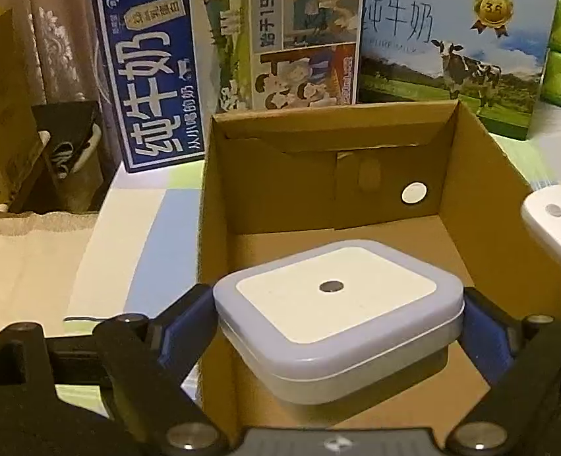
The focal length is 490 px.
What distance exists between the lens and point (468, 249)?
40.9cm

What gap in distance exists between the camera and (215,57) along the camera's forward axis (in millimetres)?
477

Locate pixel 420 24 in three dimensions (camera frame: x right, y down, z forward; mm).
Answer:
(164, -241, 533)

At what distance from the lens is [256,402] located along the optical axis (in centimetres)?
33.5

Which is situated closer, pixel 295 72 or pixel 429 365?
pixel 429 365

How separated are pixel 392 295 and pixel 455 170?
31.6cm

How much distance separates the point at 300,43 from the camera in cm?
49.3

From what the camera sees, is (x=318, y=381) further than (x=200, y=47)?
No

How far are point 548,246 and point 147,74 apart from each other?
40.8cm

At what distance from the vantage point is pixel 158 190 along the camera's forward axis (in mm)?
518

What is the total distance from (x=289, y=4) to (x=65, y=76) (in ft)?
4.51

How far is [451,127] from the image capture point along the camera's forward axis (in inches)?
15.64

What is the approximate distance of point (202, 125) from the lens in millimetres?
526

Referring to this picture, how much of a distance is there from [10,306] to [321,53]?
0.65m

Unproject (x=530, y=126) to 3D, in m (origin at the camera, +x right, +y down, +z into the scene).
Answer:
(0.330, -0.131, 0.586)

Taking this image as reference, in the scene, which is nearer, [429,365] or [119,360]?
[119,360]

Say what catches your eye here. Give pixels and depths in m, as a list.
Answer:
- open brown cardboard box (488, 166): 0.352 m
- square white-and-lilac plastic night light (338, 307): 0.127 m

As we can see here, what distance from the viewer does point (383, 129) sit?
392 mm
